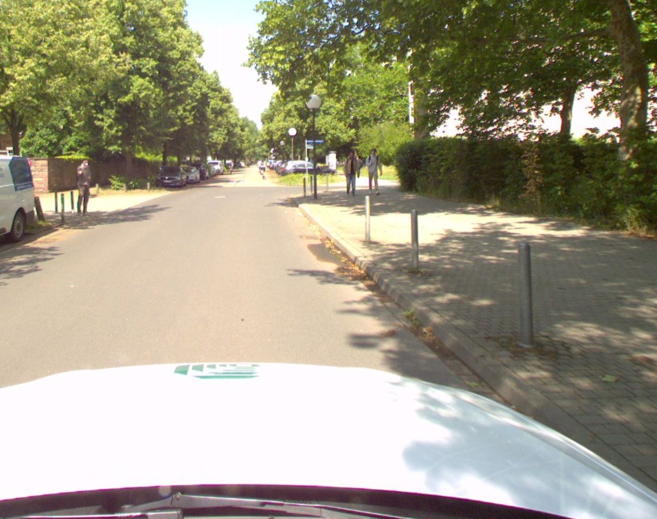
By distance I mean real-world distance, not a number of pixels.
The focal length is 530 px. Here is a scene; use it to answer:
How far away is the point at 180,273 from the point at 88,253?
9.03 feet

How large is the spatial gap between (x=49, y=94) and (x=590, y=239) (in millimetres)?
12631

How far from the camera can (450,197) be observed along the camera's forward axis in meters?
18.6

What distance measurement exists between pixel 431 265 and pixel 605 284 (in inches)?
74.3

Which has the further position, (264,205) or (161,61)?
(161,61)

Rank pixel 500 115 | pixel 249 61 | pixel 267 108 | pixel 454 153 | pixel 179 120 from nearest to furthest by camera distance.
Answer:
pixel 249 61
pixel 454 153
pixel 500 115
pixel 179 120
pixel 267 108

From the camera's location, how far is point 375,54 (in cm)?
1712

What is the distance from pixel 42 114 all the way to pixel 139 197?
1209 centimetres

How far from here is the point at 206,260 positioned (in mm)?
8398

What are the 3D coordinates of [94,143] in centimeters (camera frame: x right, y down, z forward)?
(-1434, -676, 2959)

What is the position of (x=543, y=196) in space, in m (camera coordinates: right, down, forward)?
(4.91, -1.58, 13.96)

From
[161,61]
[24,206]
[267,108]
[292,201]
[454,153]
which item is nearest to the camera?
[24,206]

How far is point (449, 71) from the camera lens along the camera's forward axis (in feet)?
93.9

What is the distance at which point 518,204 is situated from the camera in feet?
47.9

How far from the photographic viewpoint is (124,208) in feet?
59.9

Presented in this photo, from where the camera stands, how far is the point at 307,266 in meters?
8.14

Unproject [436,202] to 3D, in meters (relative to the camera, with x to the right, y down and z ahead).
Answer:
(3.11, -1.80, 17.24)

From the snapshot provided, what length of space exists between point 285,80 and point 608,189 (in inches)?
370

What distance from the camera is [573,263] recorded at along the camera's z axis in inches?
304

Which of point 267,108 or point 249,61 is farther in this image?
point 267,108

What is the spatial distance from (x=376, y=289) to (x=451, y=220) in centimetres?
614

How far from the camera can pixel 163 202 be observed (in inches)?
792

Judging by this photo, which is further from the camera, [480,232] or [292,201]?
[292,201]
